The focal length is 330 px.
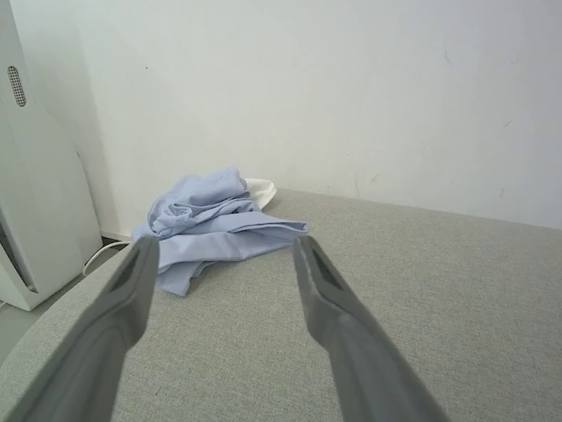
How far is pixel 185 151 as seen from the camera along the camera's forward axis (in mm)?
869

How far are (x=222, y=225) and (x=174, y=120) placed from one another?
21.26 inches

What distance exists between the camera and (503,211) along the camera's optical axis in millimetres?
689

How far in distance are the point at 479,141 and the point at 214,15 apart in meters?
0.59

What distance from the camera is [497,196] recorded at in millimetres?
682

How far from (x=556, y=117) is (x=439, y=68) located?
208 millimetres

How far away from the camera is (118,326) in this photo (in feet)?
0.23

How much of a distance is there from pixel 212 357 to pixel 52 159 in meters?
0.81

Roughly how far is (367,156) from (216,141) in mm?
362

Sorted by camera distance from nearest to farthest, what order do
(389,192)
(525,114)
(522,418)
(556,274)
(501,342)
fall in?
(522,418), (501,342), (556,274), (525,114), (389,192)

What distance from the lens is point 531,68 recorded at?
1.921ft

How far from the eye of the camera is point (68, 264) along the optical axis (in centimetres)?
92.5

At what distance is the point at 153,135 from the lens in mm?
877

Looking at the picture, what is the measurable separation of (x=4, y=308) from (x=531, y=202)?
4.376 feet

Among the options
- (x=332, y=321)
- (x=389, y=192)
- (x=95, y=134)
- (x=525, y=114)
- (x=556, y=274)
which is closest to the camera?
(x=332, y=321)

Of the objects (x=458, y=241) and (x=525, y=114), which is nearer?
(x=458, y=241)

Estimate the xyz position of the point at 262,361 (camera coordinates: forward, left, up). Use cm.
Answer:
(28.1, 1.6, -13.0)

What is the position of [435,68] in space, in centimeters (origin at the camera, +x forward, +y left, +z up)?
(62.7, -27.5, 25.5)

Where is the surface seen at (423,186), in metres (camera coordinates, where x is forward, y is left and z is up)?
(0.719, -0.291, 0.049)

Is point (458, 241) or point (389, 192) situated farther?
point (389, 192)

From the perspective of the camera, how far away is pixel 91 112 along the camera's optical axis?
0.91 meters

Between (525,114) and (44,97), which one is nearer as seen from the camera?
(525,114)

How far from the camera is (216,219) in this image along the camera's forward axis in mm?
417
